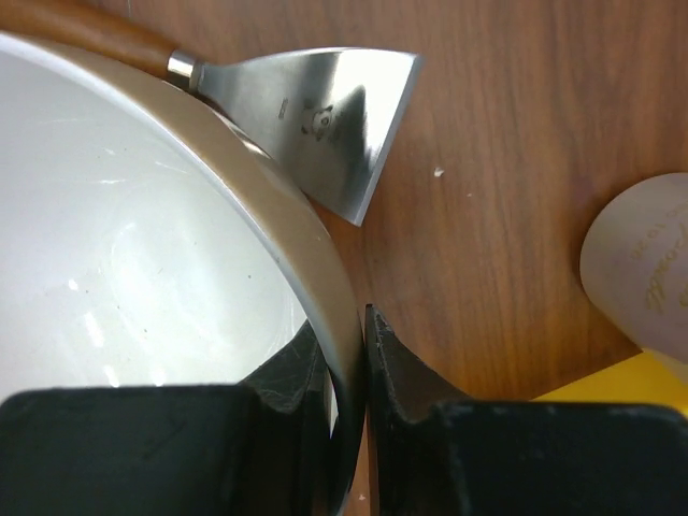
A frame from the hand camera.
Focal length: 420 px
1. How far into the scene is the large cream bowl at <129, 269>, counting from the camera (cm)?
Around 18.7 cm.
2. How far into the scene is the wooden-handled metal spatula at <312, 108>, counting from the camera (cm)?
Around 21.2 cm.
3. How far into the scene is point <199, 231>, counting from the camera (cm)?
Around 17.8 cm.
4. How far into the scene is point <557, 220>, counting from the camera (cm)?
Around 22.7 cm.
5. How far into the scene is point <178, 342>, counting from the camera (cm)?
Around 19.4 cm.
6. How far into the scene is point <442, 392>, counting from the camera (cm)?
Around 7.7 cm.
